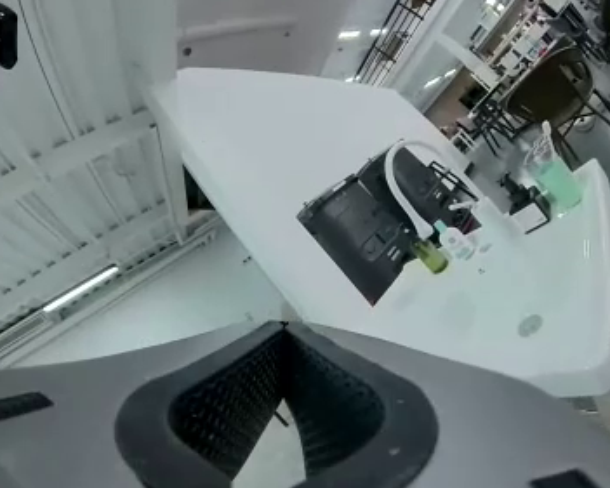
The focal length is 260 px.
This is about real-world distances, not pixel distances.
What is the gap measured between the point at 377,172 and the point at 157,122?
192.5 centimetres

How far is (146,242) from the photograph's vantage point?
372.5 centimetres

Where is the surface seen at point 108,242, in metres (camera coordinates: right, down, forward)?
(-2.571, 0.066, 2.958)

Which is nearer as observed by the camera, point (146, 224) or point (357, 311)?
point (357, 311)

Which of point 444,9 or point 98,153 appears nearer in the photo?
point 98,153

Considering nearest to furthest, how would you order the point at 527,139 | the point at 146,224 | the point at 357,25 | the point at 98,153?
the point at 98,153
the point at 527,139
the point at 146,224
the point at 357,25

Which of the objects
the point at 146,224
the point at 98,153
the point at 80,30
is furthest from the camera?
the point at 146,224

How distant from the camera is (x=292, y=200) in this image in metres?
2.017

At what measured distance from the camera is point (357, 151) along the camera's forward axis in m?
2.697

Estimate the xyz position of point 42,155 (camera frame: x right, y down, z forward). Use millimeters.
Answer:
(-2030, -595, 1393)

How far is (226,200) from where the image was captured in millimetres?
1440

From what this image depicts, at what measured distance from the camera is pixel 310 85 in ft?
10.380

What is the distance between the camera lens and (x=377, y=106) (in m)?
3.485

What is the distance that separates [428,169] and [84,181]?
3.314 m

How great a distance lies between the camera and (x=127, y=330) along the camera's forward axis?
3648 mm

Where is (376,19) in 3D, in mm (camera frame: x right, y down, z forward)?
(1734, -4957, 4536)

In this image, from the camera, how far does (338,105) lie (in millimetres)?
3104

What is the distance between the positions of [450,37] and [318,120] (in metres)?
4.021

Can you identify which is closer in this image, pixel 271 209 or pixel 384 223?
pixel 271 209

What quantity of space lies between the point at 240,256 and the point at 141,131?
2.938 meters

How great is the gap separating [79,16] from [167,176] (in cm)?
177.0

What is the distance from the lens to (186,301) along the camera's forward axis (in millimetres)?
4047

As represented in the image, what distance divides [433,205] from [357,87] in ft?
8.430
